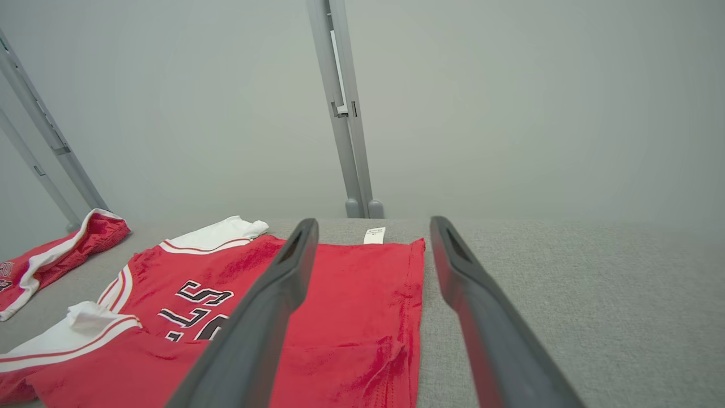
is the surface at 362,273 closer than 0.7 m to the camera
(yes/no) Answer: Yes.
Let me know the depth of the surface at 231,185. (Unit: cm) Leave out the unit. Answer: 87.6
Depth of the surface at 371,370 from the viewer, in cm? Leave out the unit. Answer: 22.0
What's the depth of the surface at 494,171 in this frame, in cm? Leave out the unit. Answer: 65.6
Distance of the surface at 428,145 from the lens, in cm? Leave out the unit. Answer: 66.3
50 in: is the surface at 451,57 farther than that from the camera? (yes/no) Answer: No.
